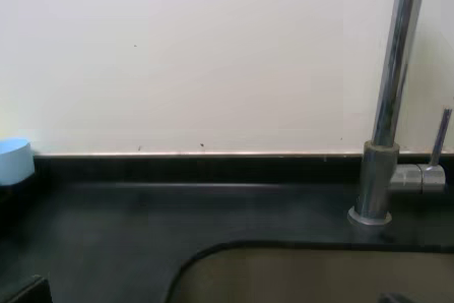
**Teleop check — nudging the hand 15cm forward, would it still be short of the faucet? Yes or no?**
Yes

**Lateral offset, tool tip to the faucet? Tell me briefly.**
Seen from the wrist camera, the faucet is offset from the fingertips by 19.5cm right.

